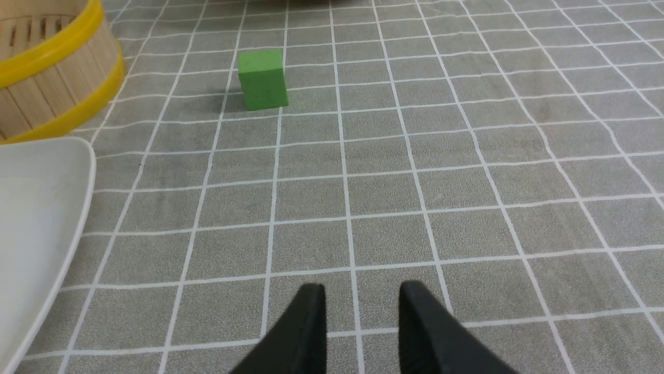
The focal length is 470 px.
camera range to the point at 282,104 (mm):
373
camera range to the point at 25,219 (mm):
294
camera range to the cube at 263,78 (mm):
352
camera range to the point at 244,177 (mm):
318
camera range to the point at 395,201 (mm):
294
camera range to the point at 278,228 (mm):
285
